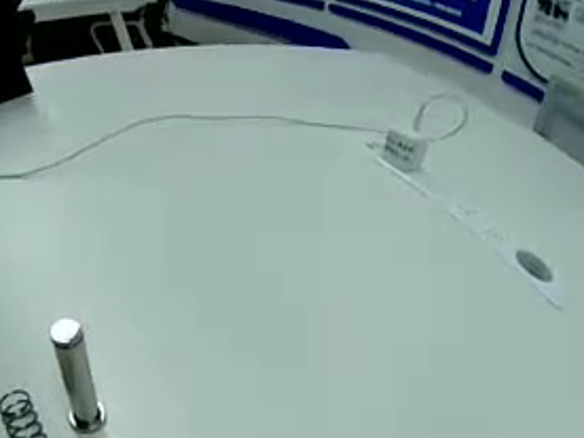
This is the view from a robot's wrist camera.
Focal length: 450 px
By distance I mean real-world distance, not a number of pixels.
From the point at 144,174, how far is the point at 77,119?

15.6 centimetres

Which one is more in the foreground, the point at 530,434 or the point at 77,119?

the point at 530,434

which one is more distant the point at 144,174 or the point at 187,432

the point at 144,174

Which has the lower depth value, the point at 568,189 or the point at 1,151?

the point at 1,151

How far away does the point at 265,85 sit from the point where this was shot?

61.3 centimetres

